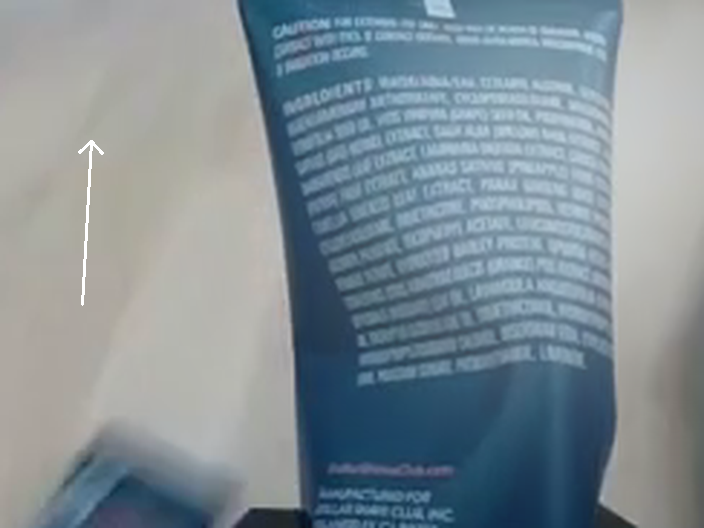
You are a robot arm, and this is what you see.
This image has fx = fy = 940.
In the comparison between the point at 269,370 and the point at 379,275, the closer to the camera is the point at 379,275.
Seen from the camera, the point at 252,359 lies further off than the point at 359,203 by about 0.215 meters.
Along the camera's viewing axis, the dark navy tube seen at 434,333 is 0.086 meters out.
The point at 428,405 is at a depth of 0.085 meters.
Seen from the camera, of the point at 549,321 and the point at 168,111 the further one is the point at 168,111.
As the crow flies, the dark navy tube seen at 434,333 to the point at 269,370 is 0.222 meters.
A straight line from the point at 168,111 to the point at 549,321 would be 0.322 meters long.
